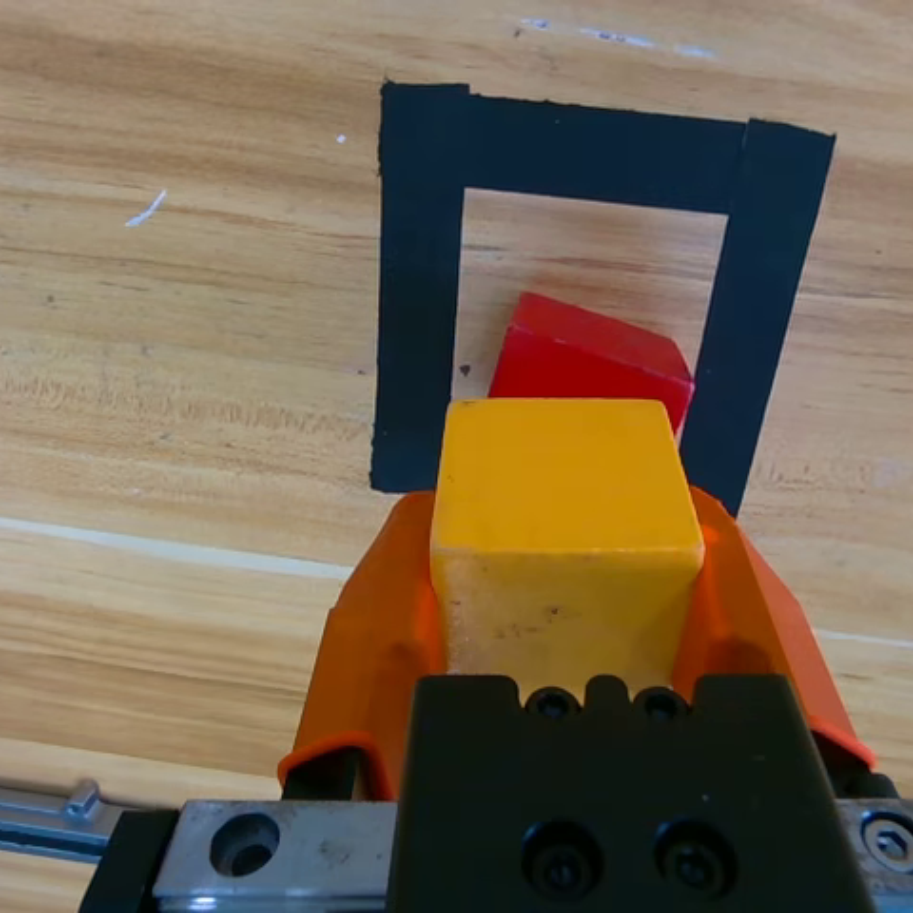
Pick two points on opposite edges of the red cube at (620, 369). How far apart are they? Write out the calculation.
Physical span: about 3.9 cm
Edges: (503, 342), (693, 387)
Span in pixels = sqrt((693 - 503)^2 + (387 - 342)^2) = 195 px
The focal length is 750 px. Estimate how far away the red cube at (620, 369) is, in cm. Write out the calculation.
Depth = focal length * physical span / span in pixels = 750 * 3.9 / 195 = 15.0 cm
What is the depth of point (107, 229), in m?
0.19
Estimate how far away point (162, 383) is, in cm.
20.3
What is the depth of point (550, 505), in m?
0.12
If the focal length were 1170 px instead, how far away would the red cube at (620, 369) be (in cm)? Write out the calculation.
Depth = focal length * physical span / span in pixels = 1170 * 3.9 / 195 = 23.4 cm
